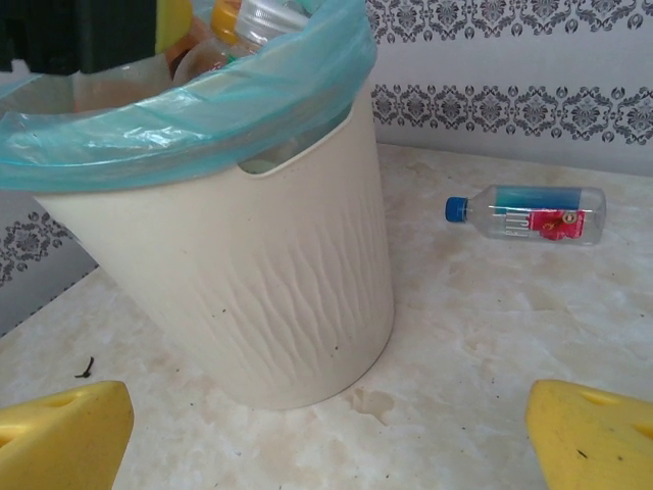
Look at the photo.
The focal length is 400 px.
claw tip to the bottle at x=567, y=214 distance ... 0.41 metres
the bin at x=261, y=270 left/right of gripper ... left
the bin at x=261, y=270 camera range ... 0.25 metres
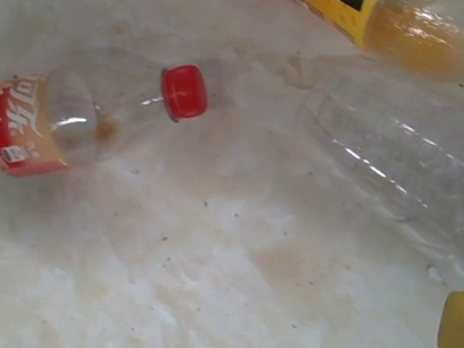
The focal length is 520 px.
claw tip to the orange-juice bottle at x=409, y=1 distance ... 0.21 metres
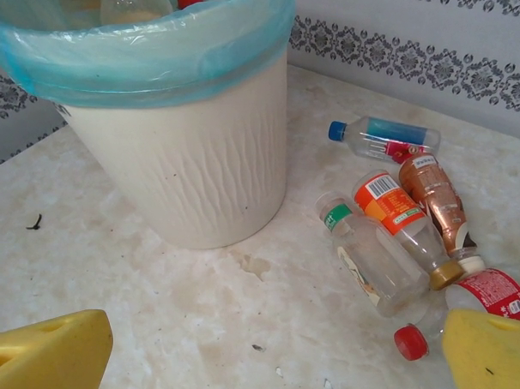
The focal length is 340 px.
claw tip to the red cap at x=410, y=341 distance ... 0.28 metres
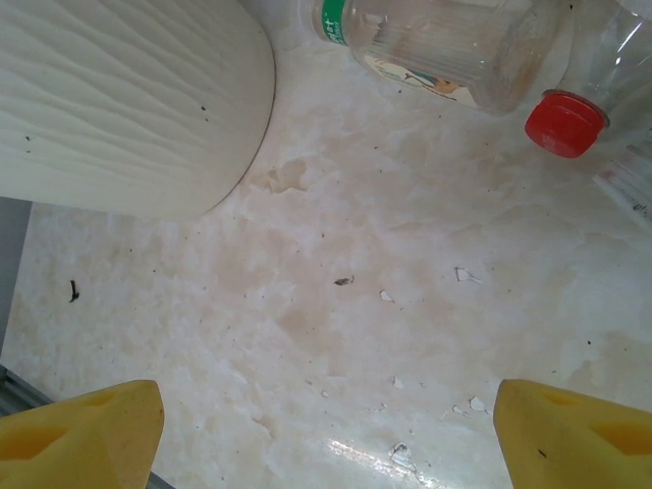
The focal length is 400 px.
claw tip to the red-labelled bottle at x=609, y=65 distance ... 0.18 metres
